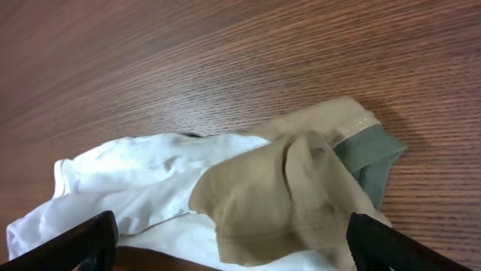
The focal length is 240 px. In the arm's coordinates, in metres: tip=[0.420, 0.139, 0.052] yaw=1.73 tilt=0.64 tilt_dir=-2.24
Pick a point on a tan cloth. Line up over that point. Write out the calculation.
Tan cloth: at (279, 196)
Going straight down, the gripper lands at: (270, 202)
Gap right in the picture ≈ 0.005 m
Gap up in the picture ≈ 0.003 m
Picture right, in the arm's axes = (cos(yaw), sin(yaw)) = (cos(1.73), sin(1.73)) = (-0.159, 0.987)
Picture up, in the arm's axes = (-sin(yaw), cos(yaw)) = (-0.987, -0.159)
Move = gap right · picture right + gap up · picture up = 0.005 · (-0.159, 0.987) + 0.003 · (-0.987, -0.159) = (-0.004, 0.004) m
Goal = tip + move = (0.420, 0.139) + (-0.004, 0.004) = (0.416, 0.143) m
Length of the move = √((-0.004)² + 0.004²) = 0.006 m
Already lined up (within 0.02 m)? 0.006 < 0.02, so yes
